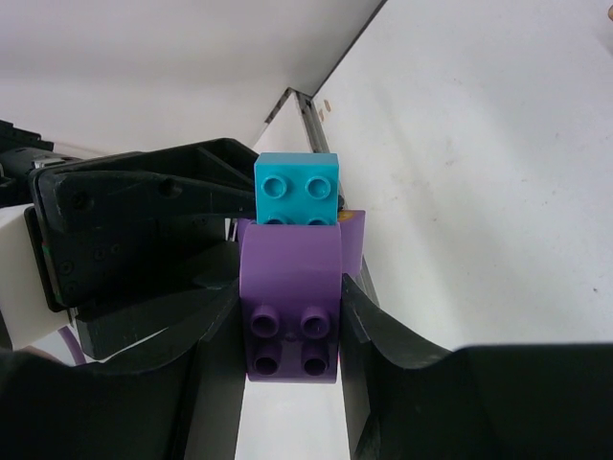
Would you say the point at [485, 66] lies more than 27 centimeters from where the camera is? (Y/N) Y
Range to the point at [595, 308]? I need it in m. Its depth is about 0.290 meters.
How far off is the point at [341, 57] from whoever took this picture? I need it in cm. Its depth is about 65.5 centimeters.
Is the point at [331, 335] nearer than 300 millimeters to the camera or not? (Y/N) Y
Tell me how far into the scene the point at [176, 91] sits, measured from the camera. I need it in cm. The camera is 66.5 centimeters from the point at [176, 91].
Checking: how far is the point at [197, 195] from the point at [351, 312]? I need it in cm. About 9.5 centimeters.
